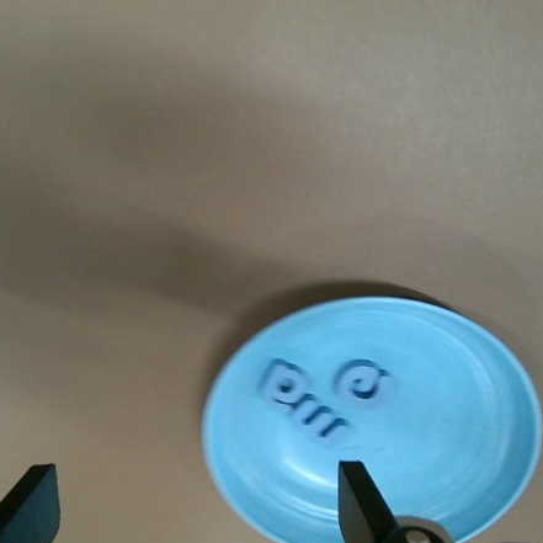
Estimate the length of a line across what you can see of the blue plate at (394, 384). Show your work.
Real size ≈ 19.7 cm
Opposite edges: (204, 452), (537, 399)
Size in pixels = √((537 − 204)² + (452 − 399)²) = 337 px
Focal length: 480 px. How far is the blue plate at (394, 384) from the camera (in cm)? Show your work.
Distance = focal length × real size ÷ size in pixels = 480 × 19.7 ÷ 337 = 28.1 cm
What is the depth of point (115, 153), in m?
0.27
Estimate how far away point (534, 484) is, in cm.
31.1
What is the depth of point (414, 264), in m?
0.27
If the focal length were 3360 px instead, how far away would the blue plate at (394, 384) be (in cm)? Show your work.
Distance = focal length × real size ÷ size in pixels = 3360 × 19.7 ÷ 337 = 196.4 cm
